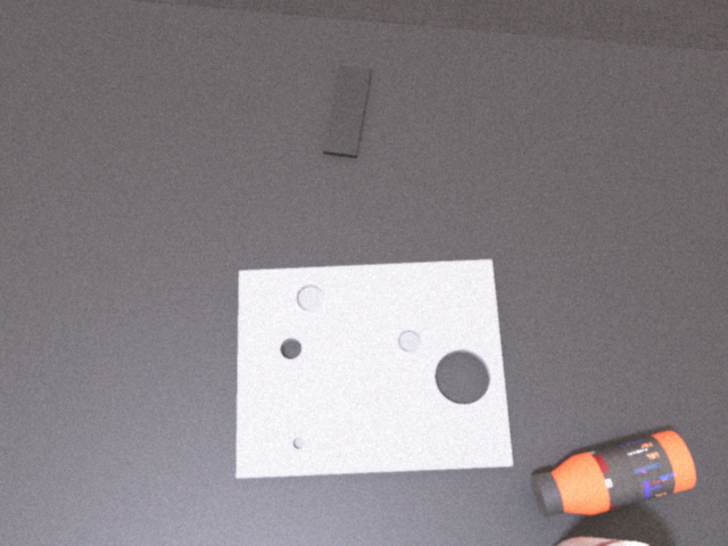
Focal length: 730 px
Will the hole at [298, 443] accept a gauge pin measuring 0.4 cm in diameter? Yep.
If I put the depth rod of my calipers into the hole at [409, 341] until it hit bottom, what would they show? Around 0.7 cm.
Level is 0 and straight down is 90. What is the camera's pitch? Around 71°.
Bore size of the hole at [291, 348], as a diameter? Around 1.8 cm.
